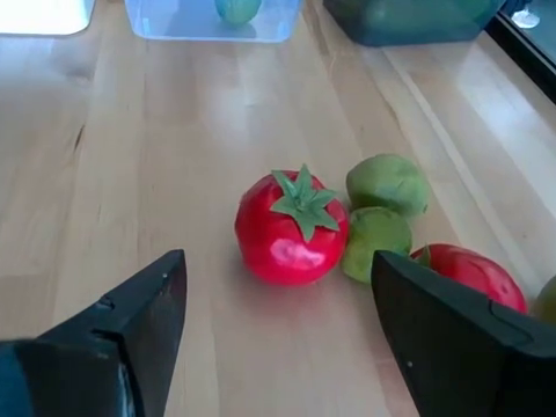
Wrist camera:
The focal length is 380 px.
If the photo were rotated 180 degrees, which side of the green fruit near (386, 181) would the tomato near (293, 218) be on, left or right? right
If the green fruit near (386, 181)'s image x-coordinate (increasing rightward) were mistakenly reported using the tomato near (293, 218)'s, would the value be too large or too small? too small
